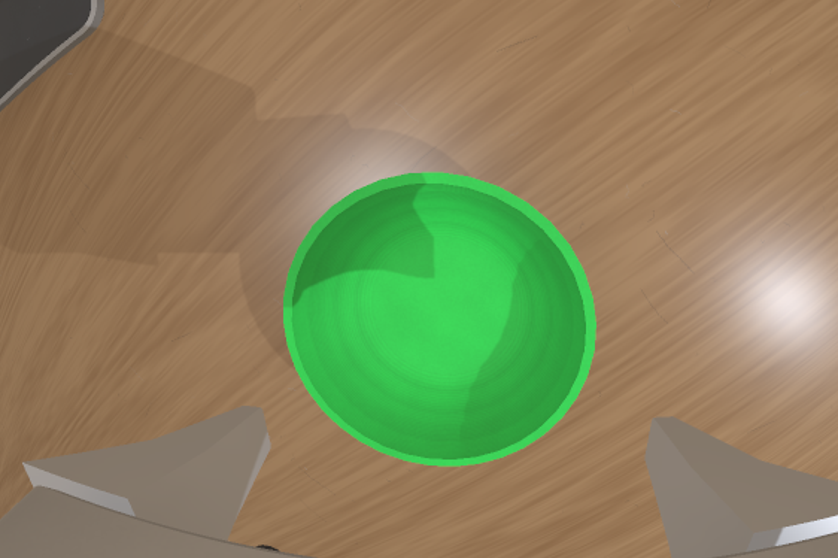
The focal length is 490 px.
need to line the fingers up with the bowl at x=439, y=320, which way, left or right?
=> left
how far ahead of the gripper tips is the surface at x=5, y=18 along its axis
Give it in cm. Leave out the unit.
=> 6.7
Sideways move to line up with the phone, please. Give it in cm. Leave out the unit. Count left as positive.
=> 19.0
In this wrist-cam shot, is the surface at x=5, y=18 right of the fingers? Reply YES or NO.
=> NO.
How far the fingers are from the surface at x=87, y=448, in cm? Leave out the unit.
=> 25.6
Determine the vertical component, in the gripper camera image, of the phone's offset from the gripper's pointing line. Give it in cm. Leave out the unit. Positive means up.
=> 14.4
